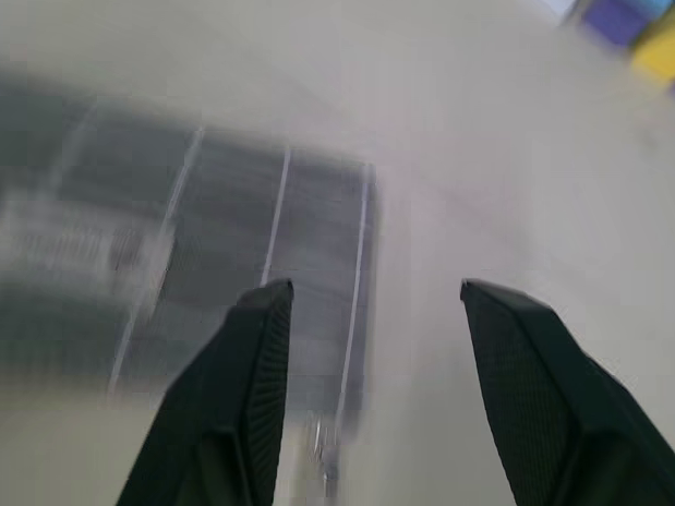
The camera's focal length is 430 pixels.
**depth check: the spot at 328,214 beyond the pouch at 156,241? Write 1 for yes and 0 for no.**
1

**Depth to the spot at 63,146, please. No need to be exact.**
18 centimeters

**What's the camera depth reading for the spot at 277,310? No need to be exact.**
8 centimeters

